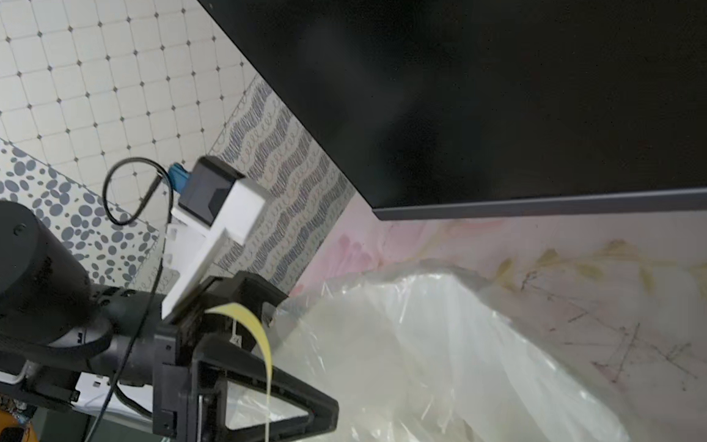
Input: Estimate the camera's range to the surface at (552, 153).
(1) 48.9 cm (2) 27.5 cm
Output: (2) 27.5 cm
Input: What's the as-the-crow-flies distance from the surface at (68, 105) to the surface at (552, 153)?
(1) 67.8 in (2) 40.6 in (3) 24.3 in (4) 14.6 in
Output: (3) 24.3 in
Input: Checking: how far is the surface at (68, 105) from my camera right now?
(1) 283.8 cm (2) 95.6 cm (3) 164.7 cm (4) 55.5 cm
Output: (4) 55.5 cm
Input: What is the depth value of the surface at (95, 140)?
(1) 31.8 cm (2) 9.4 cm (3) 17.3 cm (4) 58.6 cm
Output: (4) 58.6 cm
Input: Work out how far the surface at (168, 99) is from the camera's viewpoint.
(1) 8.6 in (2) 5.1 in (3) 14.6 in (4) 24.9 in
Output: (4) 24.9 in
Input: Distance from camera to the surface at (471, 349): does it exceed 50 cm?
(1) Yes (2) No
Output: (2) No
